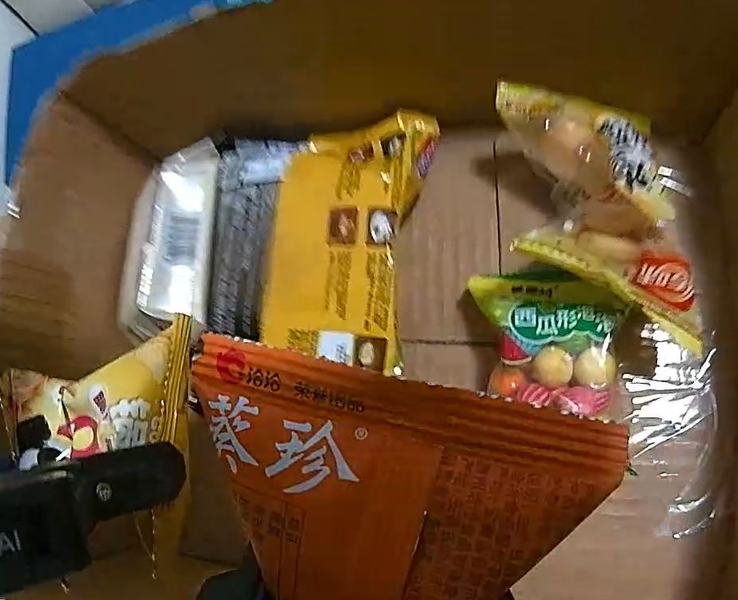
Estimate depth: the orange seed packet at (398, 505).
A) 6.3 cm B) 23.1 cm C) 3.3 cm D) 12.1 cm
A)
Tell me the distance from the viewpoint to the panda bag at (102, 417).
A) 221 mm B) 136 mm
B)
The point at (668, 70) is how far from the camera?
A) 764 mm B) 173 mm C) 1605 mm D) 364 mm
B)
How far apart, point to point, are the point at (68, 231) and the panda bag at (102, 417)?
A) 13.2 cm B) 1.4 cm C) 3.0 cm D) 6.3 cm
A)
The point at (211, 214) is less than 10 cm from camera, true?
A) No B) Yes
A)
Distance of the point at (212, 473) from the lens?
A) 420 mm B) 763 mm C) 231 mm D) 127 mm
C)
